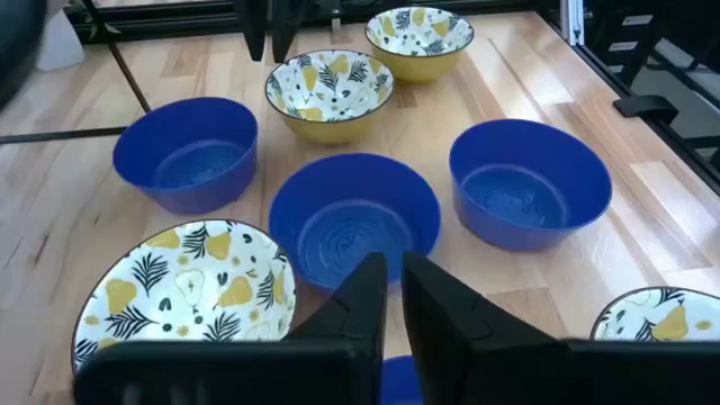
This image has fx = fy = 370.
Q1. Suppose you trimmed away the left half of the picture. Would most of the patterned bowl at pixel (198, 286) remain?
A1. No.

Q2. If the gripper is at the image centre, which way, right or left, must it move in the image to get away from the patterned bowl at pixel (198, 286)?
A2. Right.

